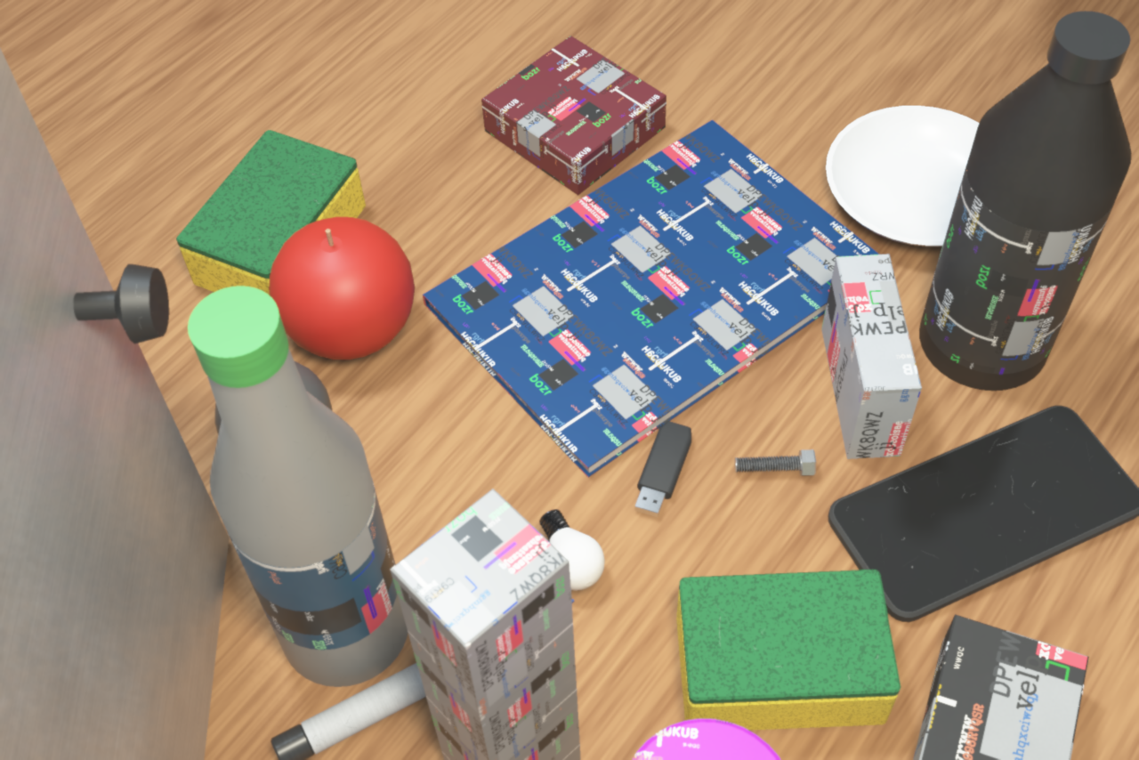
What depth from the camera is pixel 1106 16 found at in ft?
1.869

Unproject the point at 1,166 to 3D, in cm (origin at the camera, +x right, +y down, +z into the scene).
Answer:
(-17.2, -6.4, 41.6)

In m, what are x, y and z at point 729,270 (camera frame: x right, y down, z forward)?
(0.087, -0.060, 0.750)

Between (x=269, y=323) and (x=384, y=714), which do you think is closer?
(x=269, y=323)

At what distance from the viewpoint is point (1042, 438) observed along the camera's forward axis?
68.3 cm

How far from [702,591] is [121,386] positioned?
25.9 cm

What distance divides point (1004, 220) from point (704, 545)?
20.4 cm

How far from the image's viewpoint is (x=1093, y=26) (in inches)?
22.30

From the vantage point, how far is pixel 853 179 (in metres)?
0.790

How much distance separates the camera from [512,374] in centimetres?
71.3

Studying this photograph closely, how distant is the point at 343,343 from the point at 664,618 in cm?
21.1

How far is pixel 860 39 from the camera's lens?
0.869 meters

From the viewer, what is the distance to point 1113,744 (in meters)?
0.600

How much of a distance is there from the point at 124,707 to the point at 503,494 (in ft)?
0.756

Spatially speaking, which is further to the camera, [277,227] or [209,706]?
[277,227]

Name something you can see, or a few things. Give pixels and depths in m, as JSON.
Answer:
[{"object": "book", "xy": [647, 293], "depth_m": 0.742}]

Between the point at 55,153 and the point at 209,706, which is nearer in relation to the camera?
the point at 209,706

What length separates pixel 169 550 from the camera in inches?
22.39
